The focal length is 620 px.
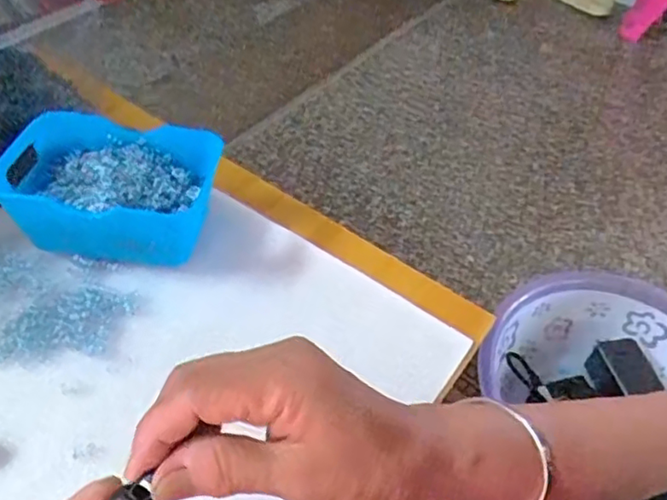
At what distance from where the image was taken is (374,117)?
1431 mm

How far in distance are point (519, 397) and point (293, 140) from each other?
831mm

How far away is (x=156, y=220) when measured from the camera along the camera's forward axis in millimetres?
460

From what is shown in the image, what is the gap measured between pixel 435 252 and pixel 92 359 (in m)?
0.866

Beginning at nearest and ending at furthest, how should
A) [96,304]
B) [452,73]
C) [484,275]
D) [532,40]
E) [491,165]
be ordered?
1. [96,304]
2. [484,275]
3. [491,165]
4. [452,73]
5. [532,40]

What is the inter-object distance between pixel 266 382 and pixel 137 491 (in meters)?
0.064

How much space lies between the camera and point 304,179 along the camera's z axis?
1343mm

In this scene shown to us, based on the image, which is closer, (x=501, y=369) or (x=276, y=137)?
(x=501, y=369)

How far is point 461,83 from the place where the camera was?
4.801 ft

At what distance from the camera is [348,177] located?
4.336 feet

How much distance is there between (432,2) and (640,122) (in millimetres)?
580

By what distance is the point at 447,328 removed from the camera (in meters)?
0.456

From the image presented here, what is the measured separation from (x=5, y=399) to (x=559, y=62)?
176.7cm

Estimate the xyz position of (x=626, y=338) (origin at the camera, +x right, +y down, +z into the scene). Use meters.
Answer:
(0.376, 0.114, 0.794)

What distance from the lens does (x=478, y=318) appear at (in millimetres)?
503

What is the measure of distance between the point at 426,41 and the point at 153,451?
1.435m

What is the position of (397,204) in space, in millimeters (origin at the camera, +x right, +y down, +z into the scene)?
(133, -94, 1278)

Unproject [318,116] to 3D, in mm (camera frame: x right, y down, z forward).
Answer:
(-35, -319, 1469)

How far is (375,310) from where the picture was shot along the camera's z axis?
469 millimetres

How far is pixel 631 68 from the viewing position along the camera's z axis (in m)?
1.590

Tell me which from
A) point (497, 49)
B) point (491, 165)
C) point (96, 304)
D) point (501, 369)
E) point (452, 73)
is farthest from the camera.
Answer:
point (497, 49)

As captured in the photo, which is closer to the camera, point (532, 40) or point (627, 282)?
point (627, 282)

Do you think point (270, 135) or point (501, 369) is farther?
point (270, 135)
